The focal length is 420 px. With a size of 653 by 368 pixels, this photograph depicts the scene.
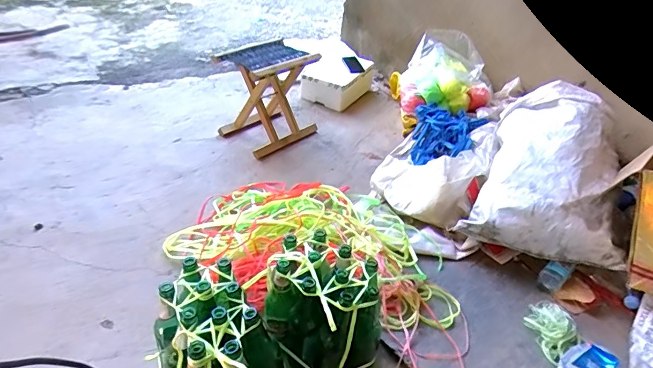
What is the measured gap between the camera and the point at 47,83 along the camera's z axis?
2306 millimetres

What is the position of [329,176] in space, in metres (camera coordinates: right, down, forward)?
(0.011, -0.028, 1.517)

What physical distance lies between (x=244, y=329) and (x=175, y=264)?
508 mm

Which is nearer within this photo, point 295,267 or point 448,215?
point 295,267

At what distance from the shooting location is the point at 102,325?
3.078ft

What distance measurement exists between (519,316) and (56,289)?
3.751ft

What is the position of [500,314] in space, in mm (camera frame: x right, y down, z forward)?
(434, 324, 1044)

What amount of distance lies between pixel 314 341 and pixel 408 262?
0.408 m

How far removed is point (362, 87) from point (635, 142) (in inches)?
42.75

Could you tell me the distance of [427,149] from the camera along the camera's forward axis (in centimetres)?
152.4

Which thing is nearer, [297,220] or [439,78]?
[297,220]

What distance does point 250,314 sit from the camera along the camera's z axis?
0.698 metres

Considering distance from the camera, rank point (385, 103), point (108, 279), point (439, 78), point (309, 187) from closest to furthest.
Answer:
point (108, 279)
point (309, 187)
point (439, 78)
point (385, 103)

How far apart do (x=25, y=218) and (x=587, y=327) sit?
1568mm

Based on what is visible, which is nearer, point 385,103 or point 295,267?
point 295,267

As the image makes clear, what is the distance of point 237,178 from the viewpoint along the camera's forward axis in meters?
1.482

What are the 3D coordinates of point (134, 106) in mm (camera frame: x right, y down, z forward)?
(-882, -357, 1928)

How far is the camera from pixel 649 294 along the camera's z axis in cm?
102.3

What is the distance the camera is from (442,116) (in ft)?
4.989

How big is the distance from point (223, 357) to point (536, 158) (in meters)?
0.932

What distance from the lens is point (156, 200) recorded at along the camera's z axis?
1.348 meters

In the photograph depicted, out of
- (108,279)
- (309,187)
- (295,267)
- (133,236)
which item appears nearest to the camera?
(295,267)

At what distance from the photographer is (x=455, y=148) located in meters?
1.437
